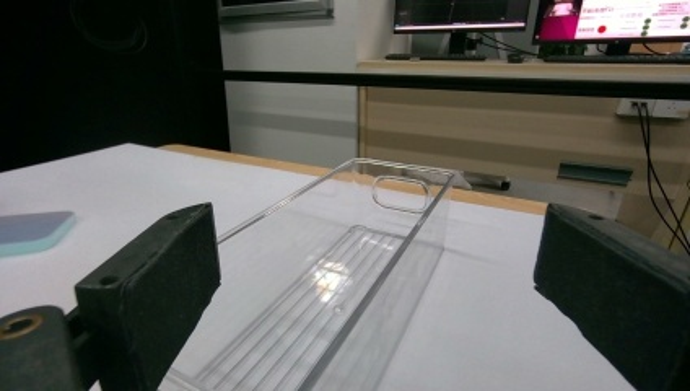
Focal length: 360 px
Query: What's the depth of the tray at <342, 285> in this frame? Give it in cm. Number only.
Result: 27.1
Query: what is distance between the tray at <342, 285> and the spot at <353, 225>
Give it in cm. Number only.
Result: 9.6
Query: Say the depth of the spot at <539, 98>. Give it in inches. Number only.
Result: 48.1
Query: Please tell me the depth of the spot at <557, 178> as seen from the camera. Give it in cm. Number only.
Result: 129.3
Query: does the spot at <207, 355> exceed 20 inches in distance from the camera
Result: no
